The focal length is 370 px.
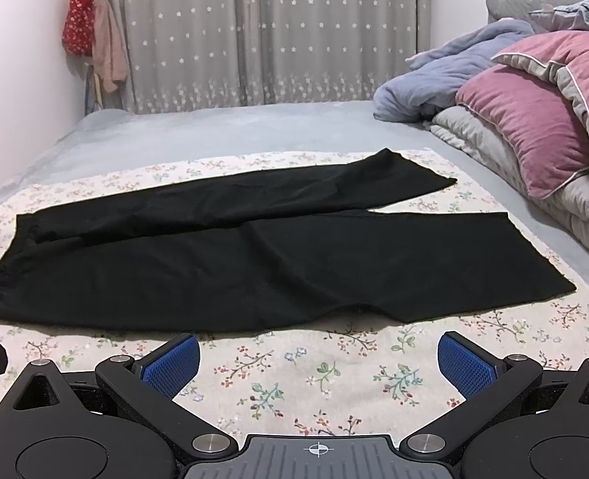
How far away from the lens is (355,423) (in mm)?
258

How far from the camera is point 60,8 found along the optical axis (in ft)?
5.738

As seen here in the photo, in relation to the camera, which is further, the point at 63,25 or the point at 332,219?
the point at 63,25

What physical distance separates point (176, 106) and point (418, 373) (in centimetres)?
257.5

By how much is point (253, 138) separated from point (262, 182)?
386 millimetres

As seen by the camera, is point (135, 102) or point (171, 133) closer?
point (171, 133)

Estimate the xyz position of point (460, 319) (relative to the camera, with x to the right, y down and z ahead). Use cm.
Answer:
(17.3, 8.4, 35.1)

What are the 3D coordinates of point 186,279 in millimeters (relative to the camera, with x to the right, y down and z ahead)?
(-134, 48, 439)

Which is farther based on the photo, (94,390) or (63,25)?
(63,25)

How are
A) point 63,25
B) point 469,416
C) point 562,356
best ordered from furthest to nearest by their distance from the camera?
point 63,25
point 562,356
point 469,416

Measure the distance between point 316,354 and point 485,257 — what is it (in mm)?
275

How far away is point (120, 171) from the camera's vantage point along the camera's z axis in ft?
2.794

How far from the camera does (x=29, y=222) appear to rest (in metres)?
0.609

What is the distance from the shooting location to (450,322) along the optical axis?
0.348 m

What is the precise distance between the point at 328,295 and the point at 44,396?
0.335m

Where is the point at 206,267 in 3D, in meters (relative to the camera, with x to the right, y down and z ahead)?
(-0.114, 0.035, 0.463)

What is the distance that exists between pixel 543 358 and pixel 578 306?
0.120 m

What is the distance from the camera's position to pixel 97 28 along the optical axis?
6.449ft

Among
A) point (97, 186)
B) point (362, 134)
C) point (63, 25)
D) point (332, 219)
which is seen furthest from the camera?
point (63, 25)

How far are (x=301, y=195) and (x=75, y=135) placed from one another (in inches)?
47.41

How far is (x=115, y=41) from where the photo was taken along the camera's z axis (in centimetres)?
209.6

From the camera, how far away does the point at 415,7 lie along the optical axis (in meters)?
2.094

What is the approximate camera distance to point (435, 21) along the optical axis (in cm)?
209.8
